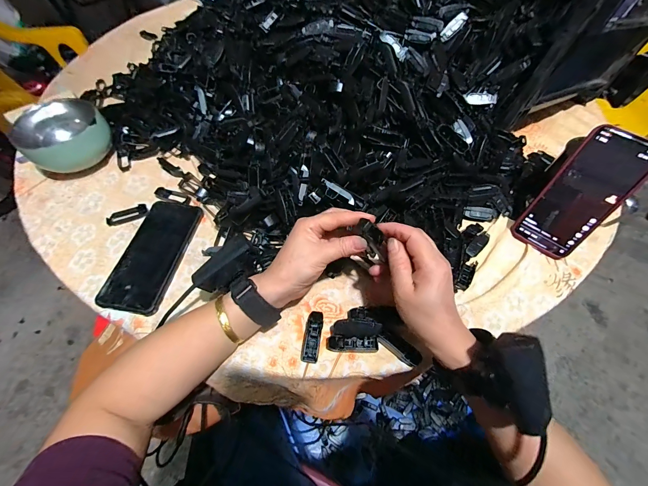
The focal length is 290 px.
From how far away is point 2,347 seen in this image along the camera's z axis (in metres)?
1.098

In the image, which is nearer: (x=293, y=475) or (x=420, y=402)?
(x=293, y=475)

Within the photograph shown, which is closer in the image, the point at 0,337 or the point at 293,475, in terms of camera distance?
the point at 293,475

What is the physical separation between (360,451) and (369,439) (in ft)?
0.143

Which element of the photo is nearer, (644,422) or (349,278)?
(349,278)

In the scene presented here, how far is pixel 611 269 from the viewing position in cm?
134.4

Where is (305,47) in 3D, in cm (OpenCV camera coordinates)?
(-2.8, -29.8, 44.1)

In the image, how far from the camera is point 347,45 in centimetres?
41.7

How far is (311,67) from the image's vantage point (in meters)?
0.436

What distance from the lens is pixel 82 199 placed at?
1.485ft

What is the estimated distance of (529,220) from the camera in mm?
408

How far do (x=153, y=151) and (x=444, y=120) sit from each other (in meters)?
0.473

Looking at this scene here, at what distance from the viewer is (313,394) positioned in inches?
15.48

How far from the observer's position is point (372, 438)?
37.00 inches

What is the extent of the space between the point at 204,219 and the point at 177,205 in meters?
0.049

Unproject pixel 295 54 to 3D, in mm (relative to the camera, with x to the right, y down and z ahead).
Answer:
(-44, -290, 445)

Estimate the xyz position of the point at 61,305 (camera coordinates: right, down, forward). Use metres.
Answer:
(-1.060, 0.253, 1.168)

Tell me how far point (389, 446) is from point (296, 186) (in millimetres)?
939

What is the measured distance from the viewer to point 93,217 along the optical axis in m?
0.432

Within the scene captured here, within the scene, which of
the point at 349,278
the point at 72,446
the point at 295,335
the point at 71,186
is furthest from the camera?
the point at 71,186

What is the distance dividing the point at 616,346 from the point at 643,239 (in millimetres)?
665

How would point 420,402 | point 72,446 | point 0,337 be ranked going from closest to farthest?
point 72,446 < point 420,402 < point 0,337

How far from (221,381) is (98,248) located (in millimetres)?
255
